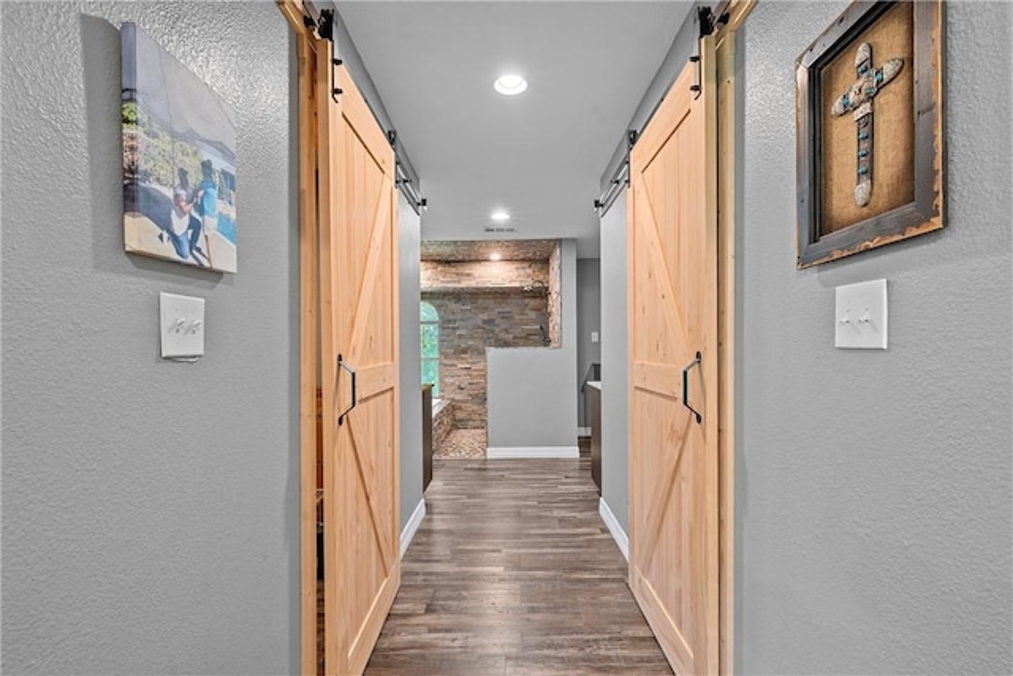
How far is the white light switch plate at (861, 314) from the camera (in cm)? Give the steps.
Edges: (861, 282), (861, 349)
Physical size ≈ 12.8 cm
Apparent size = 349 − 282 = 67 px
Focal length ≈ 510 px
Distance from the camera = focal length × physical size ÷ apparent size = 510 × 12.8 ÷ 67 = 97.4 cm
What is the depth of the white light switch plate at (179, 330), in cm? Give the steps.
Edges: (181, 294), (181, 360)
Physical size ≈ 12.3 cm
Apparent size = 360 − 294 = 66 px
Distance from the camera = focal length × physical size ÷ apparent size = 510 × 12.3 ÷ 66 = 95.0 cm
